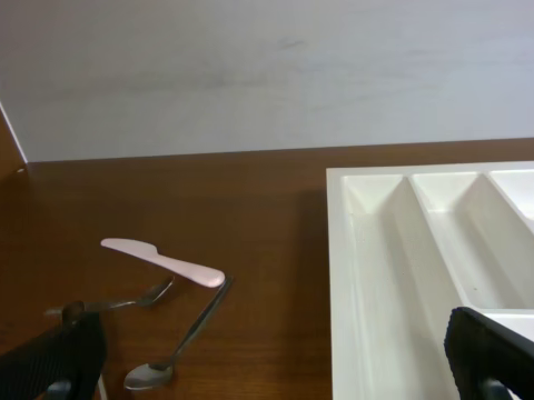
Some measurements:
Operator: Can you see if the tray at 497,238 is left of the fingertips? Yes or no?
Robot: no
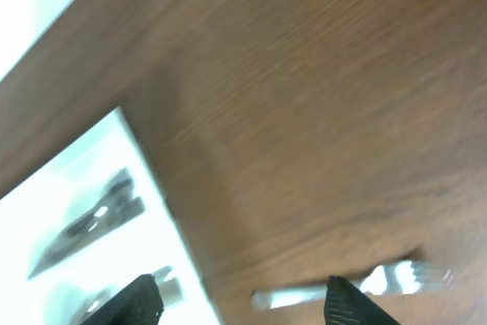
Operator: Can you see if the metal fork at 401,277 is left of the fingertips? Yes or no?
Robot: no
